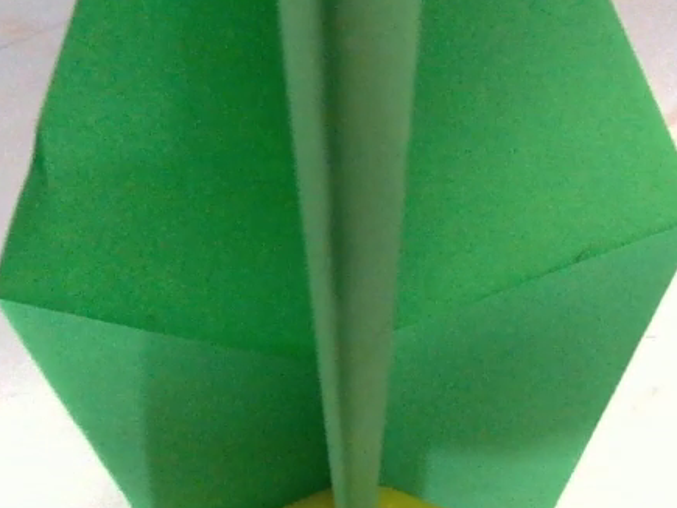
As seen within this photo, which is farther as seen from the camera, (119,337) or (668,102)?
(668,102)

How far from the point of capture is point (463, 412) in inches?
2.92

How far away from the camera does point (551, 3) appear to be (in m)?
0.074

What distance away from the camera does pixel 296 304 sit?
0.062m

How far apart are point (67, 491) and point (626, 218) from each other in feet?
0.321

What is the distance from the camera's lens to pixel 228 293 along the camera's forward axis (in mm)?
63

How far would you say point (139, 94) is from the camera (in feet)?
0.229

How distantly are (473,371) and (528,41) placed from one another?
39 mm

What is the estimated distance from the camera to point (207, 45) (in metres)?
0.072

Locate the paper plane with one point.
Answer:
(363, 229)

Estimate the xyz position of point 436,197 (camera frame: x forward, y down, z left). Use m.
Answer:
(0.064, -0.006, -0.010)

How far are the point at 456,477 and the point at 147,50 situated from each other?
0.223ft

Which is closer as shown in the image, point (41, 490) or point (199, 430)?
point (199, 430)

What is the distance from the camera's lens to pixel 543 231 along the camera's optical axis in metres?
0.066

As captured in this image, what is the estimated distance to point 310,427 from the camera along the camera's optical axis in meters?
0.068

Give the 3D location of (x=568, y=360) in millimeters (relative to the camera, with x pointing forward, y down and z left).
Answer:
(76, 13, -29)

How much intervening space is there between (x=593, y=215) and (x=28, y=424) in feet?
0.307
